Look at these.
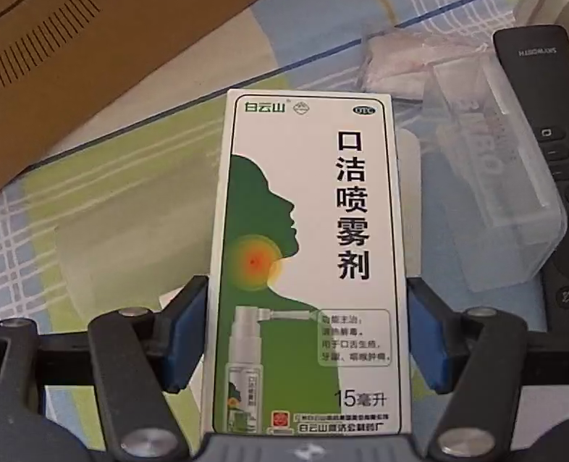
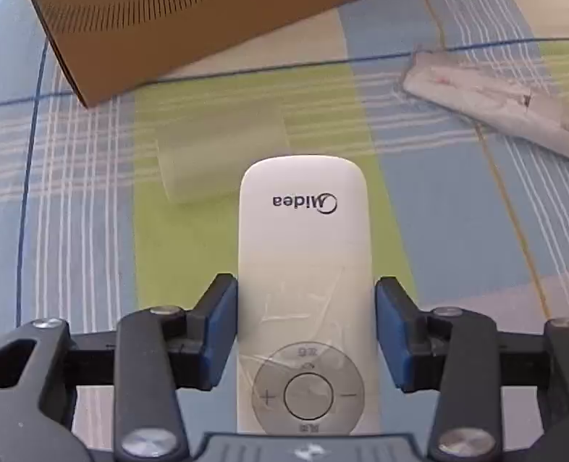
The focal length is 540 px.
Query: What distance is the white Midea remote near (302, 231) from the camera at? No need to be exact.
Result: 16 centimeters
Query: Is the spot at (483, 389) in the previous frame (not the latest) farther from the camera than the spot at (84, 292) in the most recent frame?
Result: no
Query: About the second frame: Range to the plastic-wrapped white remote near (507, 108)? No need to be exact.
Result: 31 centimeters
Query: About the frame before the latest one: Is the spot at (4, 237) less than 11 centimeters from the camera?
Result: no
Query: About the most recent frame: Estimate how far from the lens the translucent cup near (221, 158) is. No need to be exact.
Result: 29 centimeters
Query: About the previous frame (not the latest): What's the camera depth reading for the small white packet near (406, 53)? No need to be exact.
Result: 26 centimeters
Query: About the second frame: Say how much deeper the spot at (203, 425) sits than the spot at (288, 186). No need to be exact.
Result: 9 centimeters
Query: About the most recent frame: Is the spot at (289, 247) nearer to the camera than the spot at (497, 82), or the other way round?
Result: the spot at (289, 247)
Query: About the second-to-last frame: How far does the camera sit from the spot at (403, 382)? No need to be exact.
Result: 13 centimeters
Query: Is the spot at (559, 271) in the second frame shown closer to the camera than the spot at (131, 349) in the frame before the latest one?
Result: no
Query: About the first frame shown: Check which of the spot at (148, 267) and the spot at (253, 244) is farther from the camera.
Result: the spot at (148, 267)
